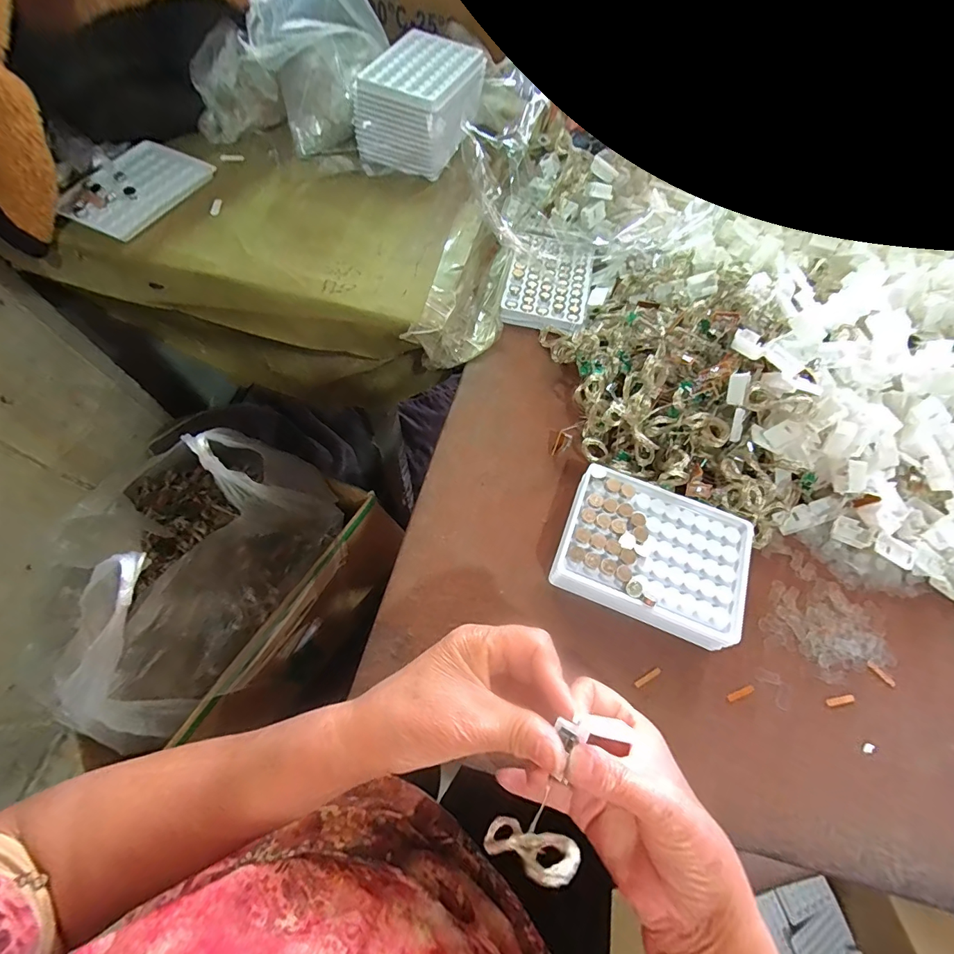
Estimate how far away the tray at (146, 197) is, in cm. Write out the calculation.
Opposite edges: (58, 213), (215, 169)
Physical size ≈ 17.6 cm
Size in pixels = √((215 − 58)² + (213 − 169)²) = 163 px
Focal length ≈ 440 px
Distance = focal length × physical size ÷ size in pixels = 440 × 17.6 ÷ 163 = 47.5 cm
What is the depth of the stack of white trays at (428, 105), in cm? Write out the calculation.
Opposite edges: (430, 33), (395, 171)
Physical size ≈ 15.6 cm
Size in pixels = √((430 − 395)² + (171 − 33)²) = 142 px
Distance = focal length × physical size ÷ size in pixels = 440 × 15.6 ÷ 142 = 48.3 cm
